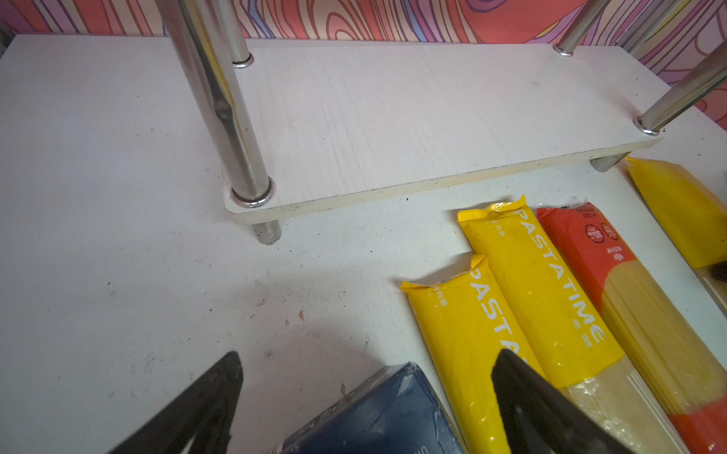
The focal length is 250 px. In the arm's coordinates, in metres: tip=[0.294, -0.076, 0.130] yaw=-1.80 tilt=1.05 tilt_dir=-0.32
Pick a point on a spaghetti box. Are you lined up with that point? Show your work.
Spaghetti box: at (390, 418)
Spot straight below the gripper: (340, 386)
Error right in the image ≈ 0.020 m
Error up in the image ≈ -0.016 m
Image right, in the arm's axes = (cos(yaw), sin(yaw)) = (cos(-1.80), sin(-1.80)) = (-0.227, -0.974)
Image up, in the arm's axes = (-sin(yaw), cos(yaw)) = (0.974, -0.227)
Move = error right · image right + error up · image up = 0.020 · (-0.227, -0.974) + (-0.016) · (0.974, -0.227) = (-0.020, -0.016) m
New position = tip + move = (0.294, -0.076) + (-0.020, -0.016) = (0.274, -0.092) m
Distance to move = √((-0.020)² + (-0.016)²) = 0.026 m
Lined up (within 0.02 m)? 0.026 ≥ 0.02, so no
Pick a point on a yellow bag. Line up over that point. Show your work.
Yellow bag: at (468, 325)
Spot straight below the gripper: (340, 386)
Error right in the image ≈ 0.098 m
Error up in the image ≈ 0.037 m
Image right, in the arm's axes = (cos(yaw), sin(yaw)) = (cos(-1.80), sin(-1.80)) = (-0.227, -0.974)
Image up, in the arm's axes = (-sin(yaw), cos(yaw)) = (0.974, -0.227)
Move = error right · image right + error up · image up = 0.098 · (-0.227, -0.974) + 0.037 · (0.974, -0.227) = (0.014, -0.104) m
New position = tip + move = (0.294, -0.076) + (0.014, -0.104) = (0.308, -0.180) m
Distance to move = √(0.014² + (-0.104)²) = 0.105 m
Lined up to begin with (within 0.02 m)? 0.105 ≥ 0.02, so no
